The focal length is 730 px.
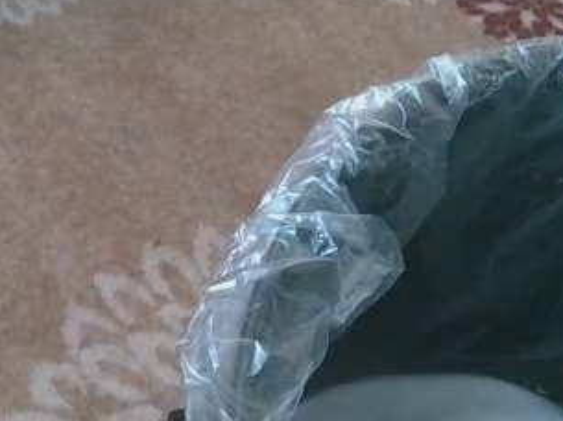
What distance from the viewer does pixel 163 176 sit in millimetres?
628

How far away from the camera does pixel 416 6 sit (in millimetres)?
881

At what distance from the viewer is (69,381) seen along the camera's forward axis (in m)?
0.491

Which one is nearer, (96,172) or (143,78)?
(96,172)

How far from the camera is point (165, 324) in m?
0.540

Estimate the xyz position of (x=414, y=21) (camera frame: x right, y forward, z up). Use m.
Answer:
(0.146, 0.862, 0.212)

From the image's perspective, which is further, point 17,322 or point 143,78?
point 143,78

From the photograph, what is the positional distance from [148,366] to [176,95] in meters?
0.285

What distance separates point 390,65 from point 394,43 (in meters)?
0.039

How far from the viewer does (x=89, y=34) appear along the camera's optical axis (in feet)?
2.340

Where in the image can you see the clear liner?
[294,301]

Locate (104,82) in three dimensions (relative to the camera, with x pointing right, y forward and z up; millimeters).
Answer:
(-168, 679, 121)

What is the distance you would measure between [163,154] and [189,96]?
0.080 metres

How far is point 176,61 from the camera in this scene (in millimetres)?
720

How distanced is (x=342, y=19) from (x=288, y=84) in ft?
0.446

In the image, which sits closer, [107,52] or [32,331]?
[32,331]

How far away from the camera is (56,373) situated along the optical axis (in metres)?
0.491

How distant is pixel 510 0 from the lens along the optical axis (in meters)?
0.937
